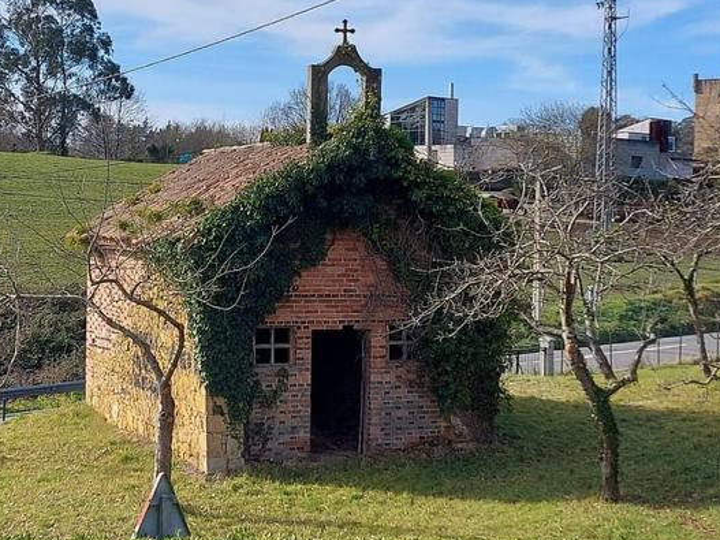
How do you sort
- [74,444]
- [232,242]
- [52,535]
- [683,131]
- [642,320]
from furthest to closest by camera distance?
1. [683,131]
2. [642,320]
3. [74,444]
4. [232,242]
5. [52,535]

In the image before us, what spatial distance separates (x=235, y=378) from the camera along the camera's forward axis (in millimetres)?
13686

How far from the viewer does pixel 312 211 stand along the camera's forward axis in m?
14.1

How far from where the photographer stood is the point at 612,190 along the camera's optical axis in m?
17.6

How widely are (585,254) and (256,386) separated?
5.11 metres

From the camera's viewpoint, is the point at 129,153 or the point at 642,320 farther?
the point at 129,153

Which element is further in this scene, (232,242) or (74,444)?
(74,444)

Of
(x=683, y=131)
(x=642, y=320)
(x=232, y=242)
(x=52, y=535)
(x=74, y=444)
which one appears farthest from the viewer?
(x=683, y=131)

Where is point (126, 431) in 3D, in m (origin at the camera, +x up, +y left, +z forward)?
(-2.70, 3.92, 16.42)

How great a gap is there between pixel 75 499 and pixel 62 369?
60.9ft

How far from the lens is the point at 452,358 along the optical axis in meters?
14.7

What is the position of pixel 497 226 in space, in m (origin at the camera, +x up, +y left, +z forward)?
(0.64, -1.96, 14.74)

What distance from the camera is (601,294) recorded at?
651 inches

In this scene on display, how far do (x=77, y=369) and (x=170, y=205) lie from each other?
56.8ft

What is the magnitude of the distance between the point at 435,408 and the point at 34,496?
5868mm

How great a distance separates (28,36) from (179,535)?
51465mm

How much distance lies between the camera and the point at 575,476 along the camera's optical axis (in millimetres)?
13762

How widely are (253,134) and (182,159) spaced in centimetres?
660

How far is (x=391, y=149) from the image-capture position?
1431cm

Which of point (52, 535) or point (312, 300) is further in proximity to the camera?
point (312, 300)

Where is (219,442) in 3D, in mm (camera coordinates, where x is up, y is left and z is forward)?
(-2398, 1970, 13812)

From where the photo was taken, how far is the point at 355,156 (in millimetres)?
14022

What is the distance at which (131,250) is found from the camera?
1479 cm
